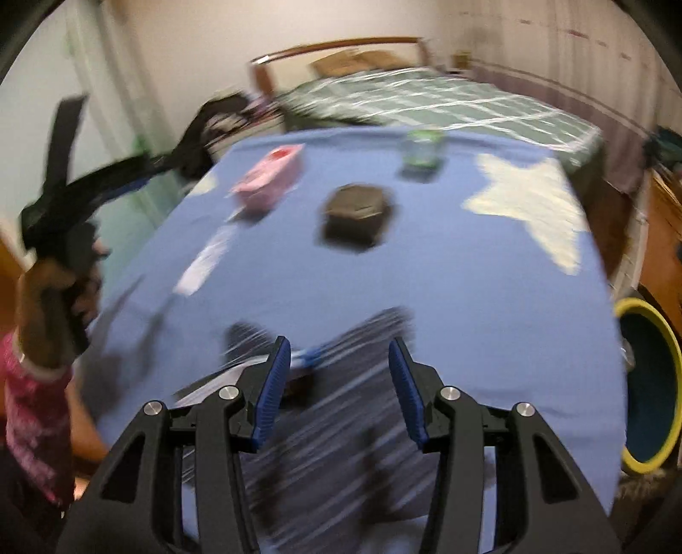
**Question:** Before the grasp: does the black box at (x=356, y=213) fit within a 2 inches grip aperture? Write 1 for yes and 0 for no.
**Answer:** 0

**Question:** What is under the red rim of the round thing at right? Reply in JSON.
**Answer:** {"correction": "The rim is yellow, not red.", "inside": "dark surface"}

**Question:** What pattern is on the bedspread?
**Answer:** It has white crisscrossing lines on green.

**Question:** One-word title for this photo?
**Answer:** Bedroom

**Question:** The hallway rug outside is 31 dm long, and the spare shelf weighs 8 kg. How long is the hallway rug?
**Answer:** 31 dm long

